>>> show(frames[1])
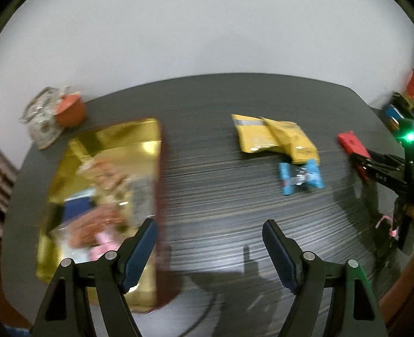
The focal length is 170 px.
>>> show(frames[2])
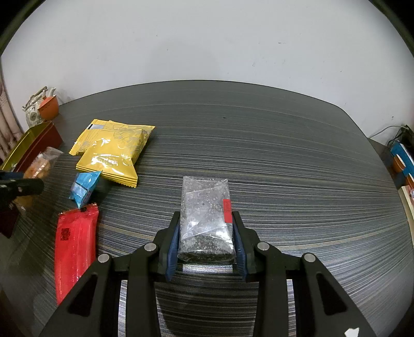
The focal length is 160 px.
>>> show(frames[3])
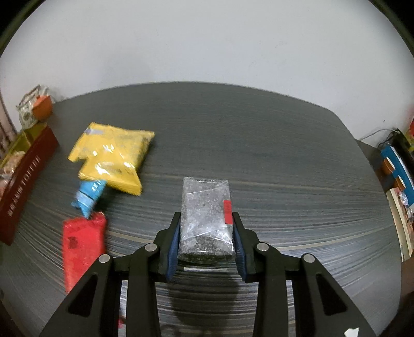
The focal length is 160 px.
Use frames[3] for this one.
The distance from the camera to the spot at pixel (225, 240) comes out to 9cm.
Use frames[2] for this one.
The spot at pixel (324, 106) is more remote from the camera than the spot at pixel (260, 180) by 15cm.
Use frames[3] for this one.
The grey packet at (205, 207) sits 10cm from the camera.
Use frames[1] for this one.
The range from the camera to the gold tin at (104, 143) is 24cm.
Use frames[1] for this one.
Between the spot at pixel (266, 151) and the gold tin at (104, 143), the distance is 26cm.
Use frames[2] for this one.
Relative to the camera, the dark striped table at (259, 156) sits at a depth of 18cm.
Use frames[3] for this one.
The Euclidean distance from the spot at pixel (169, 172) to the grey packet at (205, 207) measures 9cm.
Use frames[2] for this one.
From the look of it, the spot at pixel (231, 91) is 30cm from the camera.
